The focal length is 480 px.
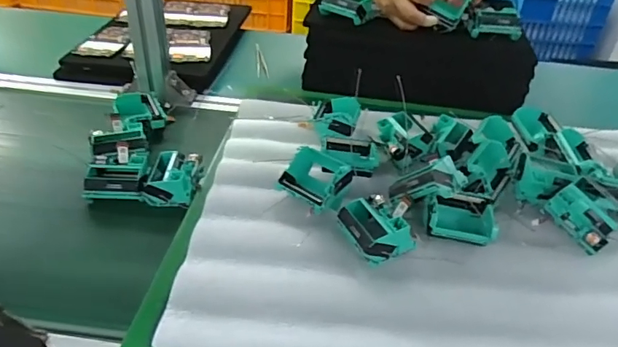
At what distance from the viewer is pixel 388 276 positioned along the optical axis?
464 millimetres

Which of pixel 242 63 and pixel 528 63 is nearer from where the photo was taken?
pixel 528 63

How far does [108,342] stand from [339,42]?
1.767ft

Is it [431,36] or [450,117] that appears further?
[431,36]

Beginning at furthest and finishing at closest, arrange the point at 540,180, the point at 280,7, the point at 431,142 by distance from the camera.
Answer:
1. the point at 280,7
2. the point at 431,142
3. the point at 540,180

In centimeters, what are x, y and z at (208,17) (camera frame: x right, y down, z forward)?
(-20.1, -31.1, 96.1)

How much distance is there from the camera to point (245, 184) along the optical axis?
1.872 feet

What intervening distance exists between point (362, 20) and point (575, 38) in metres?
1.071

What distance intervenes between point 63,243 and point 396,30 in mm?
563

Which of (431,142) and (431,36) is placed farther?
(431,36)

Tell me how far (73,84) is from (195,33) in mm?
234

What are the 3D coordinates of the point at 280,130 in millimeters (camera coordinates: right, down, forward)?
(-38, -58, 651)

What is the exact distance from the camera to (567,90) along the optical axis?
1.027 meters

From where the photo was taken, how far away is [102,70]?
0.803 meters

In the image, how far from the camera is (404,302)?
1.443 feet

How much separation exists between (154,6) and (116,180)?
0.268 metres

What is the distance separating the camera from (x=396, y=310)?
0.433 meters

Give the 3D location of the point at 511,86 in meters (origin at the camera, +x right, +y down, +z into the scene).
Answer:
(0.313, -0.134, 0.745)

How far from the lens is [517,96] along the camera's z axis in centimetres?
74.4

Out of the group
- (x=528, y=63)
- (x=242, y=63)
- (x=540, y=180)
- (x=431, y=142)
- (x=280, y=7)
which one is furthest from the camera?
(x=280, y=7)

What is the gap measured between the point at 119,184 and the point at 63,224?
72 millimetres

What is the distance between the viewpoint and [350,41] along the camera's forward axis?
76.7 cm

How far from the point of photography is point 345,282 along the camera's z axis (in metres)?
0.461
